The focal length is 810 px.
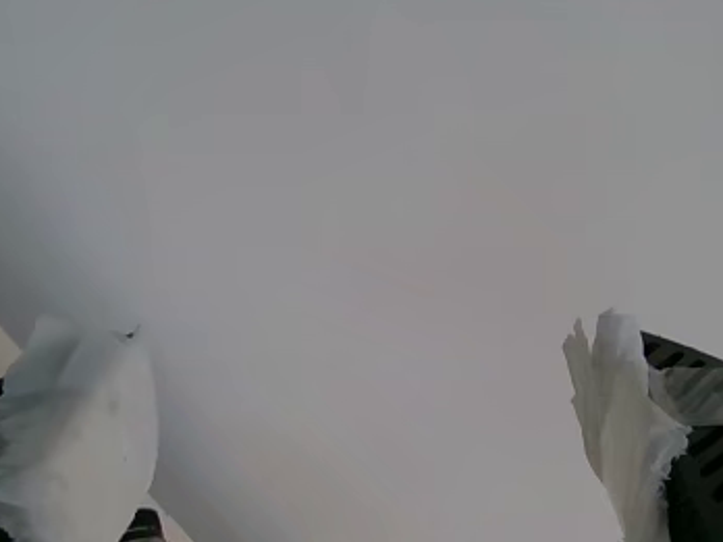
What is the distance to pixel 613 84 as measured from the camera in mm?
399

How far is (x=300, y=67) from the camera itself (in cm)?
41.7

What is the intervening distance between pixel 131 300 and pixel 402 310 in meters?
0.170

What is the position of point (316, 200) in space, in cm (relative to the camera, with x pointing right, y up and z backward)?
(-2.4, 3.9, -46.3)

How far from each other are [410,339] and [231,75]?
0.194 meters

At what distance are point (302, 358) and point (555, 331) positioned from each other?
0.166 m

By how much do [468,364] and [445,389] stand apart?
28mm

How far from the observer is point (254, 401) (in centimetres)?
56.7

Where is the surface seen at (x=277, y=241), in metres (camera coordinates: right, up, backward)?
(-0.048, 0.016, -0.484)

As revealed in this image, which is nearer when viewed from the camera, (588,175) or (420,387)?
(588,175)

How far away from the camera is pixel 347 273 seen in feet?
1.611

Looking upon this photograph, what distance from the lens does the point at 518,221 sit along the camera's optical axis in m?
0.454

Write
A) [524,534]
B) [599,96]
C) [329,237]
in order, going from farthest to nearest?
[524,534] → [329,237] → [599,96]

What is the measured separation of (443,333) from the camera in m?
0.509

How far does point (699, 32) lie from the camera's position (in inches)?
14.88

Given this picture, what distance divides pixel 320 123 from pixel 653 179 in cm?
17.9

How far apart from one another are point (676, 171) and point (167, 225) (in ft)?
0.943

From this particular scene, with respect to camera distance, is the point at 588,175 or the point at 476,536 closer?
the point at 588,175

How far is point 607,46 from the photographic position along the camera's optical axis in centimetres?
38.8

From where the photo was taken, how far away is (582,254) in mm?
461

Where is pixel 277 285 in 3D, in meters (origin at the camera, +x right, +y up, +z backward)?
(-0.050, -0.010, -0.504)

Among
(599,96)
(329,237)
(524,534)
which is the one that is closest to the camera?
(599,96)

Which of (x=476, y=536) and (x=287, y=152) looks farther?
(x=476, y=536)
